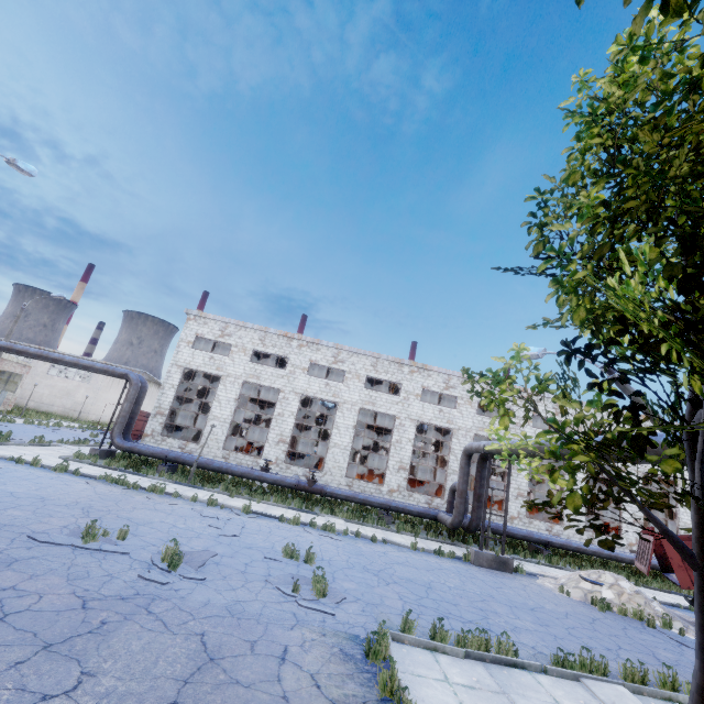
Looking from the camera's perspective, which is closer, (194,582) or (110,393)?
(194,582)

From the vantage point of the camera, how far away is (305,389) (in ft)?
87.7

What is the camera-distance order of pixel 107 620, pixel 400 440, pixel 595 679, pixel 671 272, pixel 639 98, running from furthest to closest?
1. pixel 400 440
2. pixel 595 679
3. pixel 107 620
4. pixel 639 98
5. pixel 671 272

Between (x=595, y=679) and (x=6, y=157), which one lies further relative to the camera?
(x=6, y=157)

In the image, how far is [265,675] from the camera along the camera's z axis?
16.9ft

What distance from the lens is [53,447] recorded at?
21219mm

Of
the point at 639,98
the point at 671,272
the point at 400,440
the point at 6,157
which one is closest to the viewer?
the point at 671,272

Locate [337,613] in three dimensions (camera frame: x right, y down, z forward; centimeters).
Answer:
(-32, 570, 768)

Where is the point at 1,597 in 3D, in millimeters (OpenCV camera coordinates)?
(-5544, 3891, 5570)

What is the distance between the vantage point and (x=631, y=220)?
388 cm

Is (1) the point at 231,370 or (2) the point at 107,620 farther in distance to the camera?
(1) the point at 231,370

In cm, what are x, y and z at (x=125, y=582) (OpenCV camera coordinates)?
(-446, 454, 694)

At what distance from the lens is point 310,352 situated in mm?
27547

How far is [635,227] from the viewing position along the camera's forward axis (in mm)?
3932

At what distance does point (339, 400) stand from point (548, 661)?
20014 mm

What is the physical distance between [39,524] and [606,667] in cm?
1360

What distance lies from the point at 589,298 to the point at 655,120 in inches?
83.1

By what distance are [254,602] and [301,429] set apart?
36865 millimetres

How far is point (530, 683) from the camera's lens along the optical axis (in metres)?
6.59

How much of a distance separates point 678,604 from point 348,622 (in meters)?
18.1

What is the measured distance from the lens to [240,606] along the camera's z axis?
701 centimetres

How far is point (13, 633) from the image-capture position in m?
4.86

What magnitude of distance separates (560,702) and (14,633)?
873cm
